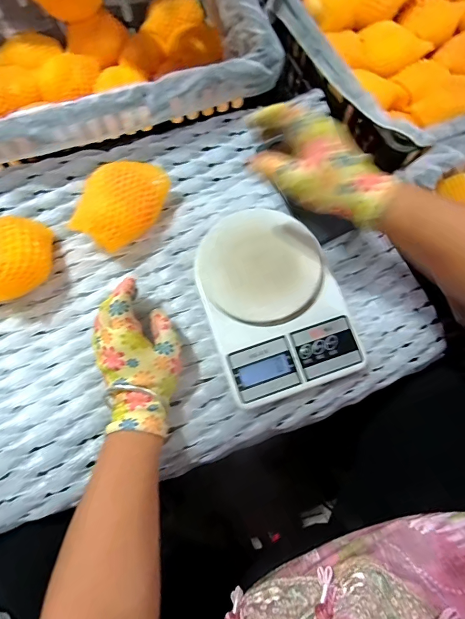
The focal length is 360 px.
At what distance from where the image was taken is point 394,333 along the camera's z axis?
409 mm

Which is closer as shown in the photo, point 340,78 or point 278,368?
point 278,368

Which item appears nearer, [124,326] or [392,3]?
[124,326]

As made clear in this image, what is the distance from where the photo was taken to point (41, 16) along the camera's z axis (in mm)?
587

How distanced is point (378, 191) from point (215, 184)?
231 millimetres

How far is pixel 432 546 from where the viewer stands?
0.273m

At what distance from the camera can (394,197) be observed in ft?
0.968

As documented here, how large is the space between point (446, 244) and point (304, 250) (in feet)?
0.480

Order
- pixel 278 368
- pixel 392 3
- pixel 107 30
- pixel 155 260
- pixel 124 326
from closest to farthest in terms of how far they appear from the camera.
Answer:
1. pixel 124 326
2. pixel 278 368
3. pixel 155 260
4. pixel 392 3
5. pixel 107 30

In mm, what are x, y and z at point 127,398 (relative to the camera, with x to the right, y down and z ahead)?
(-102, 87, 352)

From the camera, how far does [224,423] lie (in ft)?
1.275

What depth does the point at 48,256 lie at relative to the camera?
1.327 ft

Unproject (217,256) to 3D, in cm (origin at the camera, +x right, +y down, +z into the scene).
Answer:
(-1.7, -6.0, 40.2)

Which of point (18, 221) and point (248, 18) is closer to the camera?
point (18, 221)

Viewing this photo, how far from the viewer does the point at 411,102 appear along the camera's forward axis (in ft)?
1.685

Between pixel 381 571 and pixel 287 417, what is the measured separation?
17.0 cm

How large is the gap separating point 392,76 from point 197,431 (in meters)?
0.580

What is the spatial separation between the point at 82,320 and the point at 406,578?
37.8 centimetres

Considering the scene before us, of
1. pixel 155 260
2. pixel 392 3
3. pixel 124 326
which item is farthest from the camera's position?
pixel 392 3

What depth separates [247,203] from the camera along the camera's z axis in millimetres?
454

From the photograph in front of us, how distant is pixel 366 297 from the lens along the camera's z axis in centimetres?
42.5

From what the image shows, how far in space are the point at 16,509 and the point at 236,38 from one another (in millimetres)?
651

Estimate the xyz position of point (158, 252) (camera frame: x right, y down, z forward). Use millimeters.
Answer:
(-90, -70, 439)
